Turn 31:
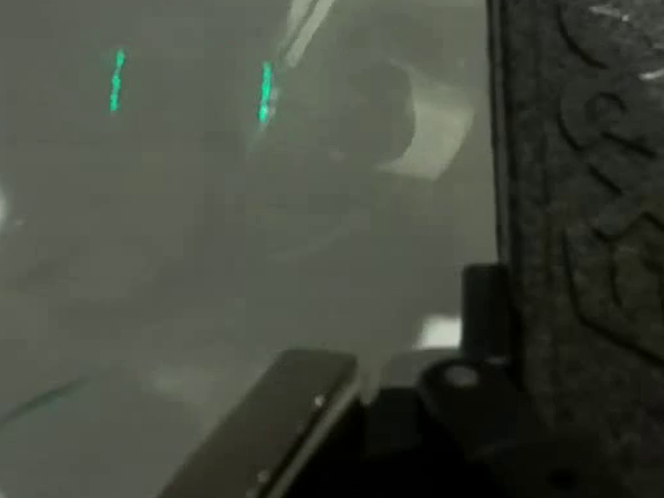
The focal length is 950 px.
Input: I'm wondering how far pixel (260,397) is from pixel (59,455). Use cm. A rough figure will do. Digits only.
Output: 13
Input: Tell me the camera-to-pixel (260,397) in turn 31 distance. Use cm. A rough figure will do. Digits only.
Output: 12
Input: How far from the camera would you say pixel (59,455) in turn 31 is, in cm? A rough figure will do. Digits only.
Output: 24
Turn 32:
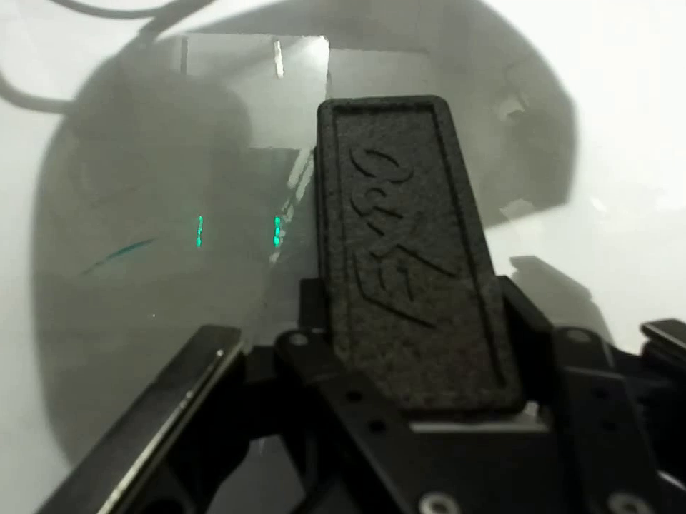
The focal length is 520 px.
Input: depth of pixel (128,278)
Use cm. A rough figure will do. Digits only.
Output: 19
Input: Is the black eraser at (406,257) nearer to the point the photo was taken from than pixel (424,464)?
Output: No
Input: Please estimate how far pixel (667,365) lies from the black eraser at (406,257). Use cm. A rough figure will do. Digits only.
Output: 7
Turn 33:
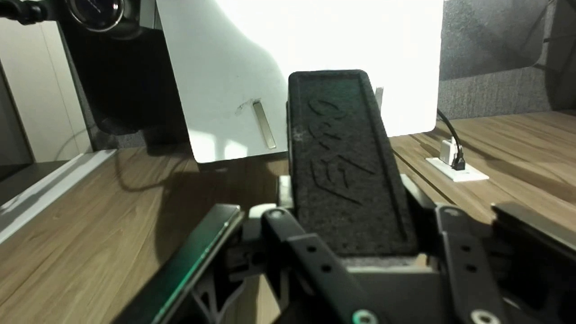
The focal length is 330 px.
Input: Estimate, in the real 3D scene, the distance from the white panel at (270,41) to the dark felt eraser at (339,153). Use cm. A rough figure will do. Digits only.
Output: 25
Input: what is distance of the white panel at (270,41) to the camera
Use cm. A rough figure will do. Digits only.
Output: 37
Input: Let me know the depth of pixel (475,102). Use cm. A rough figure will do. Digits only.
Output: 117
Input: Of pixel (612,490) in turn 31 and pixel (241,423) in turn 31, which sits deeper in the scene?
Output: pixel (241,423) in turn 31
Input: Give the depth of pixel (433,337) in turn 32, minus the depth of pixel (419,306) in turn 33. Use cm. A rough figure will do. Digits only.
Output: 6
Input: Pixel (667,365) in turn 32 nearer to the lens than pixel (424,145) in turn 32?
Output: Yes
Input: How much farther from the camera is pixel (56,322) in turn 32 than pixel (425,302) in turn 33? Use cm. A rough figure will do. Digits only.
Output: 10
